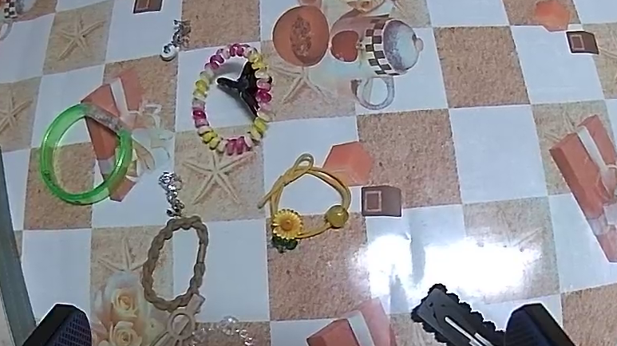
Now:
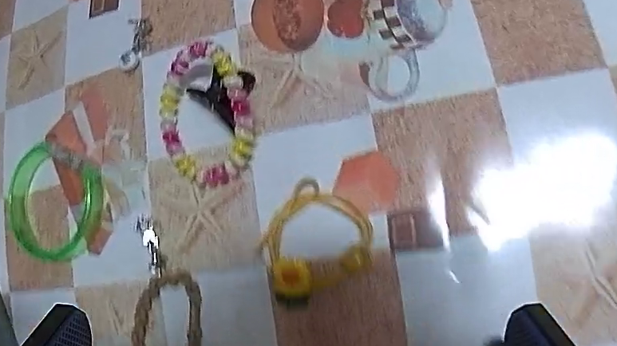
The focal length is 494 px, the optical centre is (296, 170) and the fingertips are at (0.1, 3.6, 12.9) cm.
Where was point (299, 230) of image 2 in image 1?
[295, 192]
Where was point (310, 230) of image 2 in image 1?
[304, 192]
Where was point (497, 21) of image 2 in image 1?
[454, 64]
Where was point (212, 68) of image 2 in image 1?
[245, 65]
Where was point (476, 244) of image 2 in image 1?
[425, 215]
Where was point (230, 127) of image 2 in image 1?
[253, 111]
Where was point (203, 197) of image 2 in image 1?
[220, 162]
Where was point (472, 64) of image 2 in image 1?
[432, 90]
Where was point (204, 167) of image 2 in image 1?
[225, 139]
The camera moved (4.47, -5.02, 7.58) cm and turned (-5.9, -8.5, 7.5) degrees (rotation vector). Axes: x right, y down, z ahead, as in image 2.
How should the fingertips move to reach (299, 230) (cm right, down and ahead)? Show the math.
Same point in image 1: (295, 192)
Lens distortion: small
Corrected for the turn = (295, 192) rotated by (5.9, 8.5, -7.5) degrees = (368, 136)
Disparity in y = 136 − 230 = -94 px
Pixels from centre = 136 − 170 = -34 px
Depth = (focal length × move down − pixels from centre × move ahead) ÷ disparity = (494 × (-5.02) − (-34) × 7.58) ÷ (-94) = (-2479.88 − (-257.72)) ÷ (-94) = -2222.16 ÷ (-94) = 23.6 cm
Right of the camera = (x − centre x) × depth ÷ focal length = (299 − 296) × 23.6 ÷ 494 = 0.1 cm
Down from the camera = (y − centre y) × depth ÷ focal length = (230 − 170) × 23.6 ÷ 494 = 2.9 cm
From the fingertips = (right, down, depth) − fingertips = (0.1, 2.9, 23.6) − (0.1, 3.6, 12.9) = (0.0, -0.7, 10.7) cm
Between the fingers? no
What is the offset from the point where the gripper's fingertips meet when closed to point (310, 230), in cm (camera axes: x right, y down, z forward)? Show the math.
Same point in image 1: (304, 192)
Lens distortion: small
Corrected for the turn = (304, 192) rotated by (5.9, 8.5, -7.5) degrees = (377, 135)
Disparity in y = 135 − 230 = -95 px
Pixels from centre = 135 − 170 = -35 px
Depth = (focal length × move down − pixels from centre × move ahead) ÷ disparity = (494 × (-5.02) − (-35) × 7.58) ÷ (-95) = (-2479.88 − (-265.3)) ÷ (-95) = -2214.58 ÷ (-95) = 23.3 cm
Right of the camera = (x − centre x) × depth ÷ focal length = (310 − 296) × 23.3 ÷ 494 = 0.7 cm
Down from the camera = (y − centre y) × depth ÷ focal length = (230 − 170) × 23.3 ÷ 494 = 2.8 cm
From the fingertips = (right, down, depth) − fingertips = (0.7, 2.8, 23.3) − (0.1, 3.6, 12.9) = (0.6, -0.8, 10.4) cm
Between the fingers? no
